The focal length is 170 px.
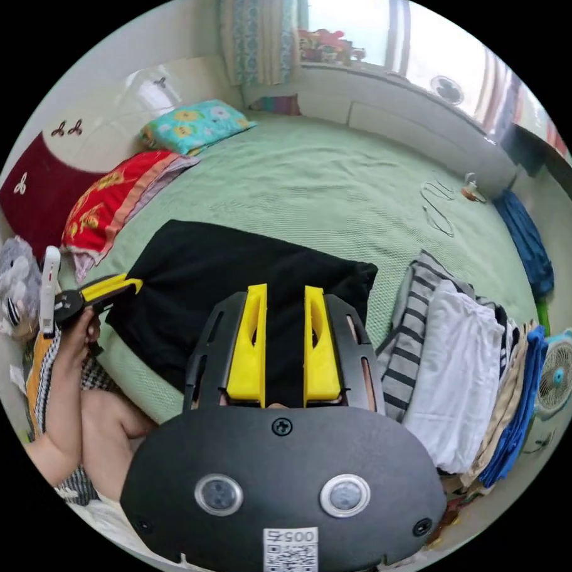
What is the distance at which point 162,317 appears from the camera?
25.4cm

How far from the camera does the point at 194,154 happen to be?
54.4cm

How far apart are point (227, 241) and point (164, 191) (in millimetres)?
390

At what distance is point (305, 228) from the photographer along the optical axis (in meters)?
0.334

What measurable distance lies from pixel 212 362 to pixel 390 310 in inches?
11.09

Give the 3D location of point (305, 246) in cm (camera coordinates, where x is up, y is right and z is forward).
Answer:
(7.3, 3.6, 31.4)

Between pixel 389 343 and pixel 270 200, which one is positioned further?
pixel 270 200

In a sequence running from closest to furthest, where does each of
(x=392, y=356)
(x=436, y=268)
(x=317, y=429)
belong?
(x=317, y=429) < (x=392, y=356) < (x=436, y=268)

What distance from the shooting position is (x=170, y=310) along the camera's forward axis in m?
0.262

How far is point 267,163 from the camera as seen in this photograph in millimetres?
474

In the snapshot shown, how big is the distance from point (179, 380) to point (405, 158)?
114.5 cm

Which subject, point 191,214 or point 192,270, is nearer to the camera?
point 192,270

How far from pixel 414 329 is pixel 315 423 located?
244 mm

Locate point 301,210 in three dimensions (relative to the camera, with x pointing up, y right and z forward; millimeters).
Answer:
(163, 34, 358)

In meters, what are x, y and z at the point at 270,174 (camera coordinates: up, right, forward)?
(0.311, -0.043, 0.435)

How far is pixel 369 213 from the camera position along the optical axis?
363 mm

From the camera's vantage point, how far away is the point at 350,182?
1.401 feet

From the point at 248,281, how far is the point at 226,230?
0.130m

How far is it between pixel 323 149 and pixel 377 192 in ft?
0.992

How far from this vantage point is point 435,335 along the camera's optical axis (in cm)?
18.5

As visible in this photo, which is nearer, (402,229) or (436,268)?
(436,268)

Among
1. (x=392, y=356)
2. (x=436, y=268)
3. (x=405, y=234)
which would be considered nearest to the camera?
(x=392, y=356)

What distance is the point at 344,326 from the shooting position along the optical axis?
0.084 m
